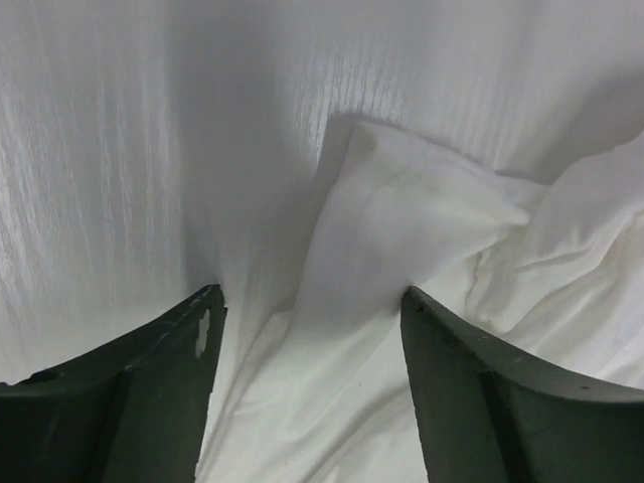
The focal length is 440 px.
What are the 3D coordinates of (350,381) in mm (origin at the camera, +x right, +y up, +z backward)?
(12, -60, -186)

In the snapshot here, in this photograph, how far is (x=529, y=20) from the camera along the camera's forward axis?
13.6 cm

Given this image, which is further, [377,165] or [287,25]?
[377,165]

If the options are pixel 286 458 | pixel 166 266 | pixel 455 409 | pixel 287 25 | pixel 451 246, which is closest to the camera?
pixel 455 409

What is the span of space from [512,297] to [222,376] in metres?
0.120

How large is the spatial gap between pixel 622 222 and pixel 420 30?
9.7 centimetres

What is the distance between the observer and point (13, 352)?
13.7cm

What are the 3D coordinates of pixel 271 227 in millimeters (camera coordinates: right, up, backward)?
(-17, 4, -143)

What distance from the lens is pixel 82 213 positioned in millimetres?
124

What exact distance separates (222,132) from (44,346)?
92mm

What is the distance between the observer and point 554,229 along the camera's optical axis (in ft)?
0.522

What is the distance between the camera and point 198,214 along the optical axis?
13.4 cm

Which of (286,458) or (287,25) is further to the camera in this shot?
(286,458)

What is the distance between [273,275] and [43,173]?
7.5cm

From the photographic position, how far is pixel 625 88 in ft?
0.519

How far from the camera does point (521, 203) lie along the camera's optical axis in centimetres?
16.7

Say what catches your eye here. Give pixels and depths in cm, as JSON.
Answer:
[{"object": "white sleeve", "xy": [398, 201], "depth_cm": 15.1}]

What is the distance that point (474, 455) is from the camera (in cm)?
8.1
